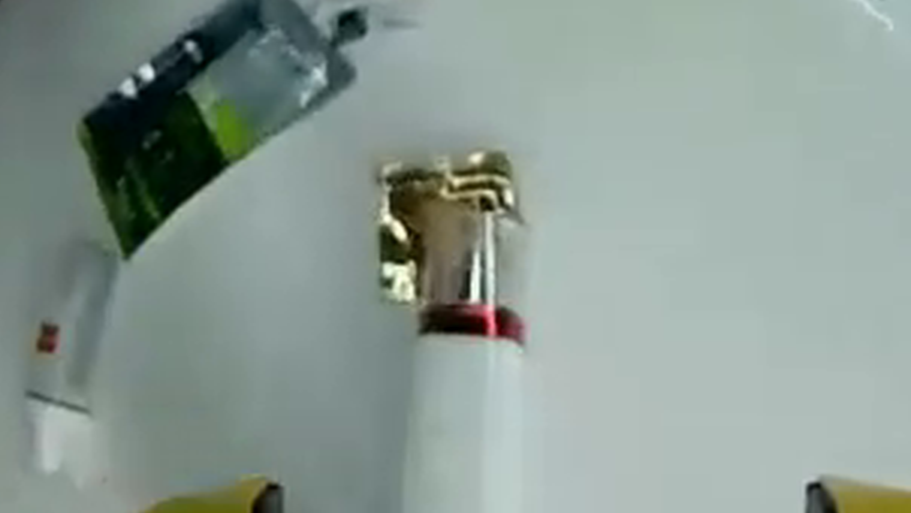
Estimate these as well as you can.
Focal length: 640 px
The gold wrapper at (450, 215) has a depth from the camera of 27.2 cm.
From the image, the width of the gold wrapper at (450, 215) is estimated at 6.4 cm.
